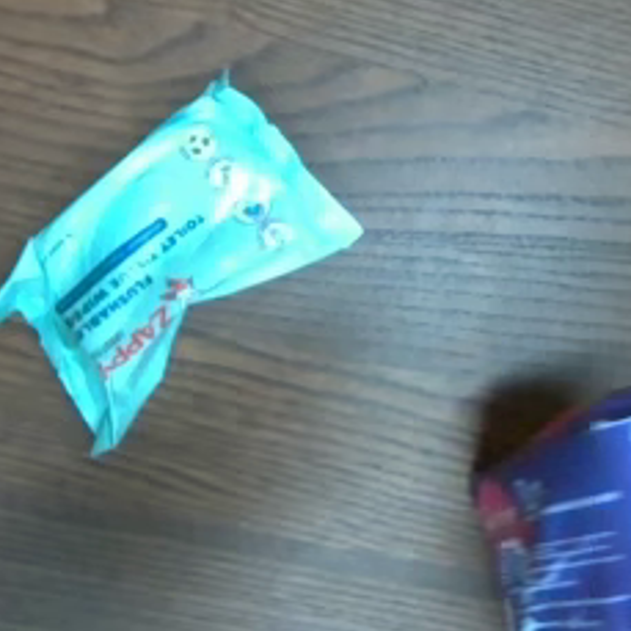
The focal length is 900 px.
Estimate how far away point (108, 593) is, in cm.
33.6
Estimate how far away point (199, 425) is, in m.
0.347
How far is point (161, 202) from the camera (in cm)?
32.6
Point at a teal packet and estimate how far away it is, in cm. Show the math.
Pixel: (208, 213)
Opposite edges: (51, 359), (294, 152)
Size in pixels = √((294 - 51)² + (359 - 152)²) = 319 px
Physical size ≈ 11.8 cm
Distance from the camera = focal length · physical size / size in pixels = 900 · 11.8 / 319 = 33.3 cm
